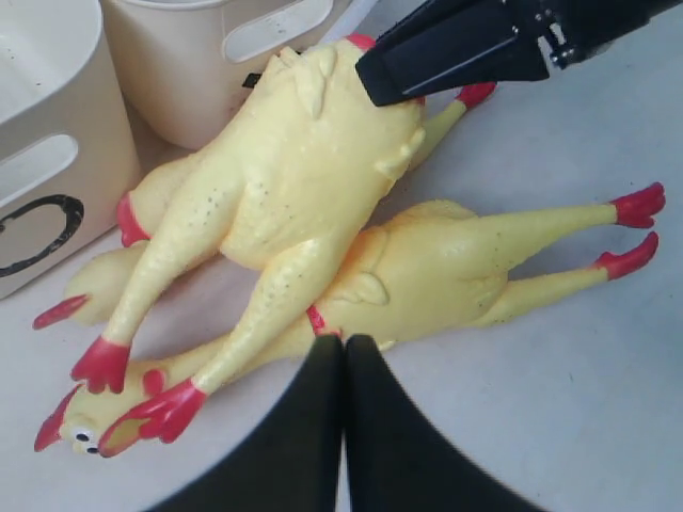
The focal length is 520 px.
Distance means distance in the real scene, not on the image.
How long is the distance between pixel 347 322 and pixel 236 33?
0.569ft

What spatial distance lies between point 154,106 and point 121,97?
5.9cm

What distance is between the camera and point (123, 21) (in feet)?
0.901

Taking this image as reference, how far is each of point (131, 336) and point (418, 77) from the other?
170mm

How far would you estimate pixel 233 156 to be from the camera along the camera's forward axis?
0.246 m

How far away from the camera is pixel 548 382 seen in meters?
0.345

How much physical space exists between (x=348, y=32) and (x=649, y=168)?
27.1 cm

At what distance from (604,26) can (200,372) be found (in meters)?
0.221

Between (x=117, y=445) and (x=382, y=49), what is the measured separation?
21.9 centimetres

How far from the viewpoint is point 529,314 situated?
36.5 centimetres

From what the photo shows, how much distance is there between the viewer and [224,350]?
10.09 inches

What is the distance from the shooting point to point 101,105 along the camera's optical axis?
0.870ft

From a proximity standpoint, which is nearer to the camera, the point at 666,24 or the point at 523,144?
the point at 523,144

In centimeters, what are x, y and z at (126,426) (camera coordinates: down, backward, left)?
(9.2, -25.2, 10.2)

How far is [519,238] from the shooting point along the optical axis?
0.280 metres

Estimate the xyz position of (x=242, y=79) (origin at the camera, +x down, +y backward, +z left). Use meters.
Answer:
(-0.096, -0.331, 0.061)

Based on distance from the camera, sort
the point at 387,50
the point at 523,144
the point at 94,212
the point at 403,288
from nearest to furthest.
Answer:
the point at 387,50
the point at 403,288
the point at 94,212
the point at 523,144

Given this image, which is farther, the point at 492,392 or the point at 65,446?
the point at 492,392

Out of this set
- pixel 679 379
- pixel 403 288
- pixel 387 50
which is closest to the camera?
pixel 387 50

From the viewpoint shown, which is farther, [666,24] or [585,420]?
[666,24]

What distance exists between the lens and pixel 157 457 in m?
0.300

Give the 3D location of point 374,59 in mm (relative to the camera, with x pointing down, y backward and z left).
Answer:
(-71, -218, -14)

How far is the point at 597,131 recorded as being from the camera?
1.459ft
